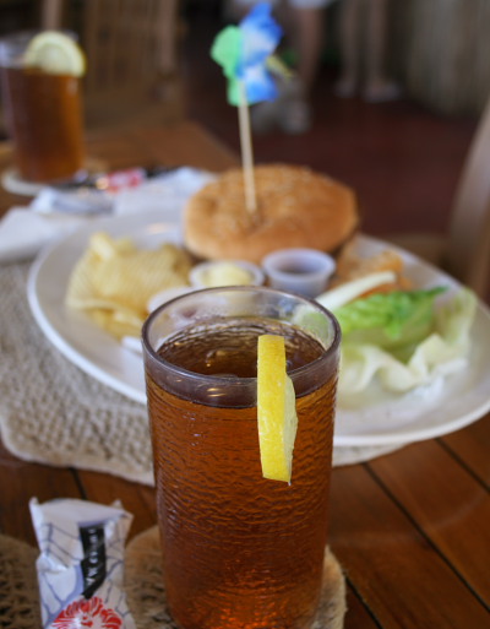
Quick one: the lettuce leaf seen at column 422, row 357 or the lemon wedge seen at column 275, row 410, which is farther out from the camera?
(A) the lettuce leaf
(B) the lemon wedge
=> A
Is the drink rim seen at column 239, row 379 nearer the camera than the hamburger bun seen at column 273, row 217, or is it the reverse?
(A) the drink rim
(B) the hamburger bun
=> A
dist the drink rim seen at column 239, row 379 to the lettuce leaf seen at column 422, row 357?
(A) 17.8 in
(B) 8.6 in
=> B
